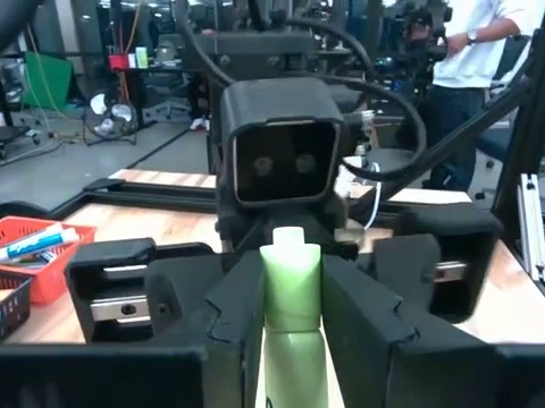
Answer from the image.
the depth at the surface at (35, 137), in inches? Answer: 157.3
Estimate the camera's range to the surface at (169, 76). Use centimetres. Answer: 468.2
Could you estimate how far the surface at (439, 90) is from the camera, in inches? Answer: 73.3
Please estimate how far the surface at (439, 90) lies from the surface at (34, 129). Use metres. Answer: 4.314
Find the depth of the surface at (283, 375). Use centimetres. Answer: 10.5
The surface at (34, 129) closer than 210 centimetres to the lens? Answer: nope
